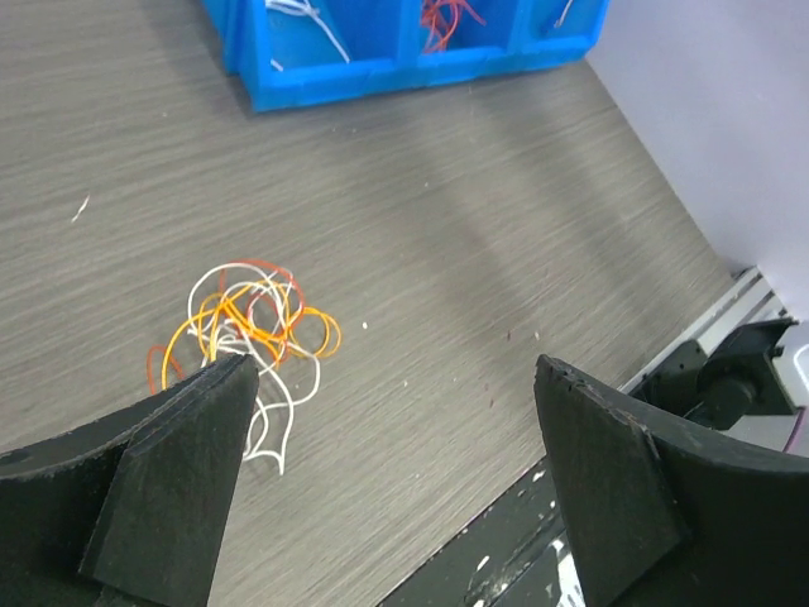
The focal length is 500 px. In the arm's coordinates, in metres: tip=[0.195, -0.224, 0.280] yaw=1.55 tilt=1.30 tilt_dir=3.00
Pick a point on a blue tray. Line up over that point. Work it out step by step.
Blue tray: pixel (381, 32)
Spot straight below the gripper: (265, 457)
Gap right in the image ~ 0.058 m
Gap up in the image ~ 0.386 m
Image right, in the arm's axes = (cos(yaw), sin(yaw)) = (cos(1.55), sin(1.55)) = (0.021, 1.000)
Image up, in the arm's axes = (-sin(yaw), cos(yaw)) = (-1.000, 0.021)
Move = gap right * image right + gap up * image up = 0.058 * (0.021, 1.000) + 0.386 * (-1.000, 0.021) = (-0.385, 0.066) m
New position = tip + move = (0.195, -0.224) + (-0.385, 0.066) = (-0.190, -0.158) m
Distance to move = sqrt((-0.385)**2 + 0.066**2) = 0.391 m
Already lined up (within 0.02 m)? 0.391 >= 0.02, so no
